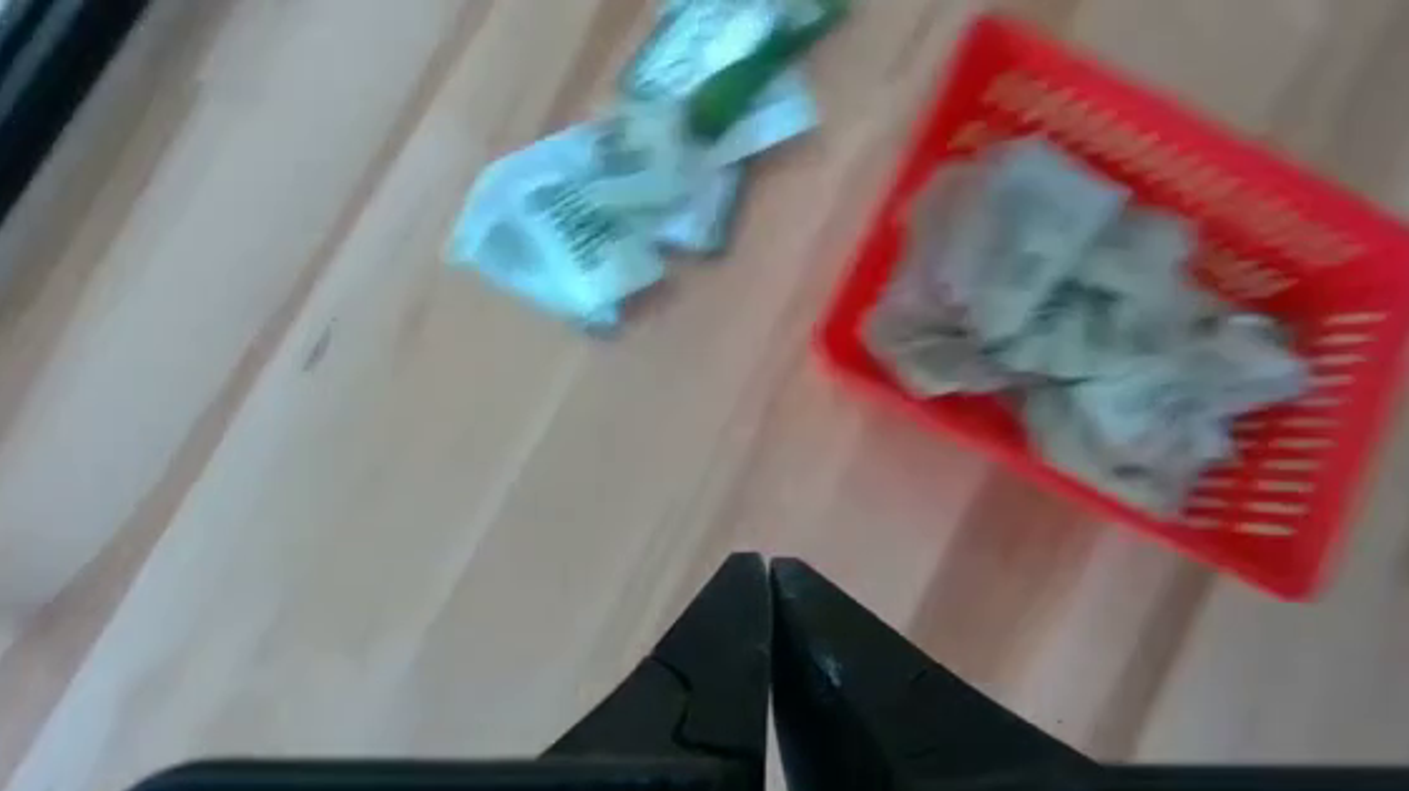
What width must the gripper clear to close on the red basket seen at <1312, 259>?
10.8 centimetres
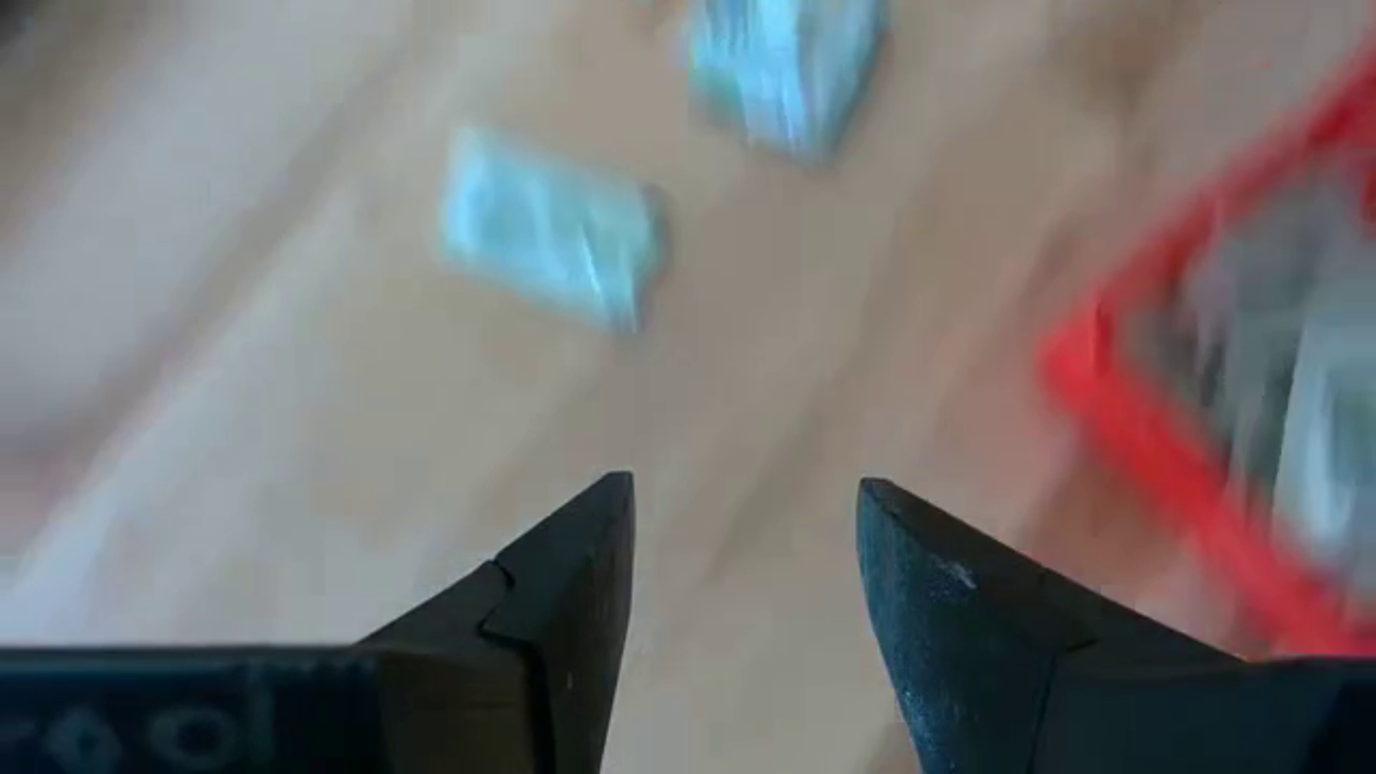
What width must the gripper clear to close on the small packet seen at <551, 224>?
4.0 centimetres
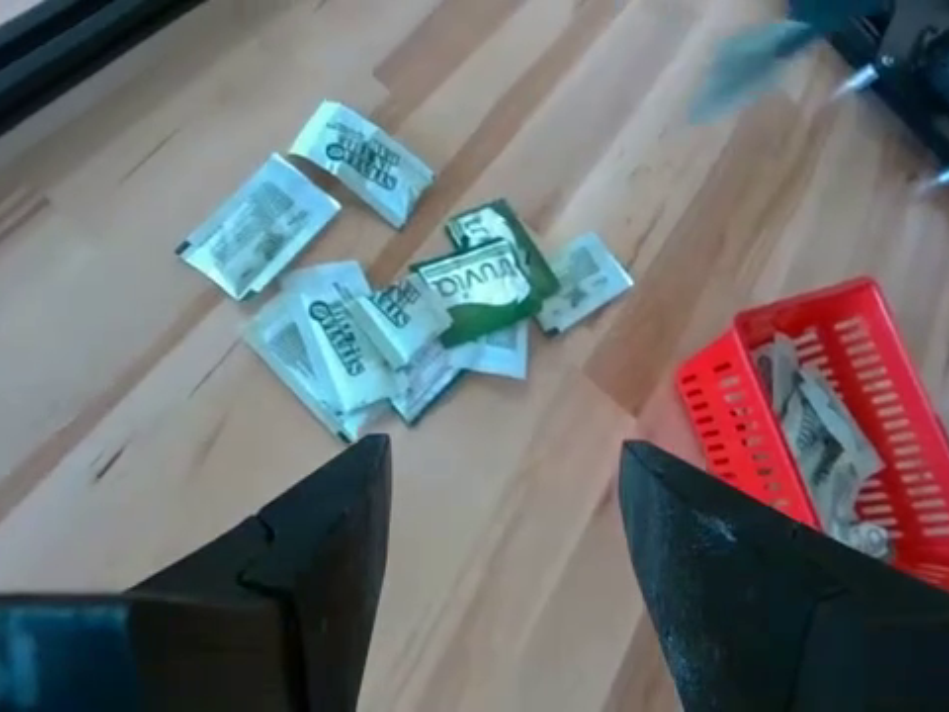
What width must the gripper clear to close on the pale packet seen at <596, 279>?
3.2 centimetres
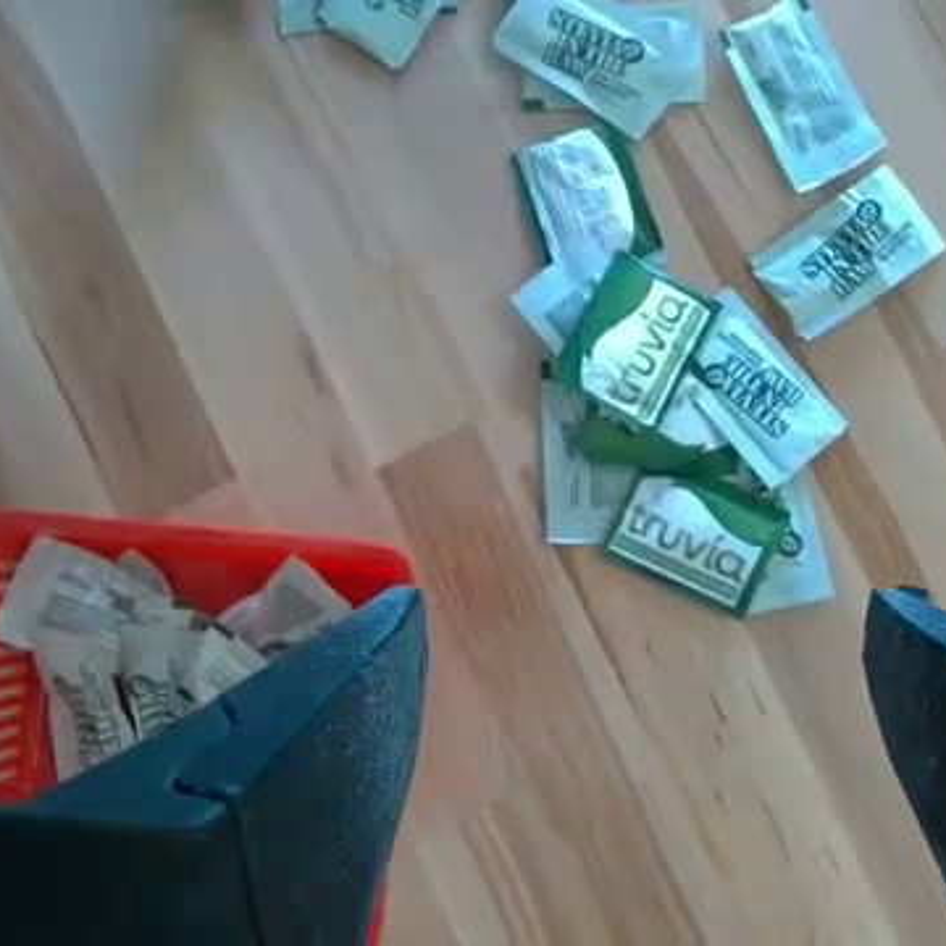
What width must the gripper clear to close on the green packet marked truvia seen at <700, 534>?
5.0 centimetres
